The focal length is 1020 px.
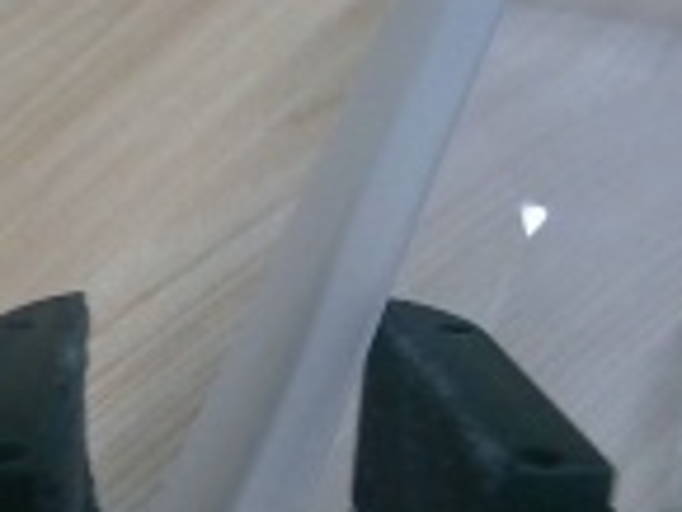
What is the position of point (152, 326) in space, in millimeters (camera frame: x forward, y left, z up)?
(188, 35, -13)

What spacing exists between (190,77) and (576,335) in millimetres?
97

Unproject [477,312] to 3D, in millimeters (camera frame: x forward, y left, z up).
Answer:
(189, -23, -10)

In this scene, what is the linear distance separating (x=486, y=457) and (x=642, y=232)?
0.415ft

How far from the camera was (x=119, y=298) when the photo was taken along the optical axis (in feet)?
0.63

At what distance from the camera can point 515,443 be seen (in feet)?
0.27

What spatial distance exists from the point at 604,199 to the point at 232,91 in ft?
0.25

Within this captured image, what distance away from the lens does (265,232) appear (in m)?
0.20

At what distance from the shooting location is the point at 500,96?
0.22 meters

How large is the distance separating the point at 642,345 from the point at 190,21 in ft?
0.39

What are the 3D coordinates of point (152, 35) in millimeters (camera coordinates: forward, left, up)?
(231, 43, 50)

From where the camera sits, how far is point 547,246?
0.20 metres

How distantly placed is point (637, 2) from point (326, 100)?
0.07m

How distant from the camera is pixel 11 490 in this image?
0.239 feet

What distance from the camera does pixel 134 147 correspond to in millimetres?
213

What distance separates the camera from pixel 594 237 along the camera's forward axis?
0.20 meters

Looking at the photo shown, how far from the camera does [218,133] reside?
0.703 feet

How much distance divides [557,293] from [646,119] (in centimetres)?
4.4
